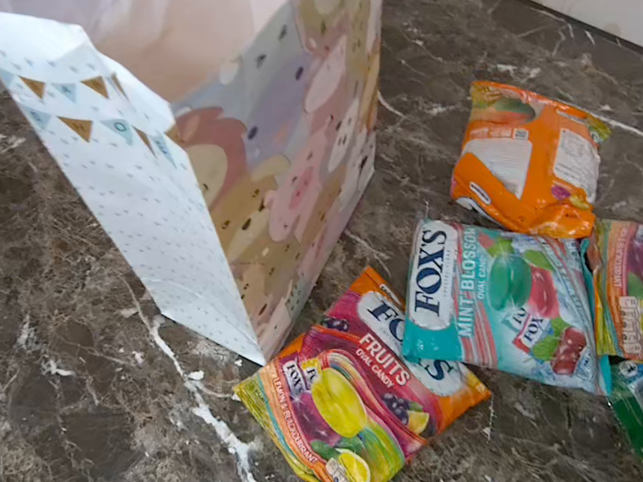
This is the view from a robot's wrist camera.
1. Left or right: in which direction does the orange packet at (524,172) need to move to be horizontally centred, with the camera kept still?
Left
2. In terms of width, is the orange packet smaller than 7 centimeters?
No
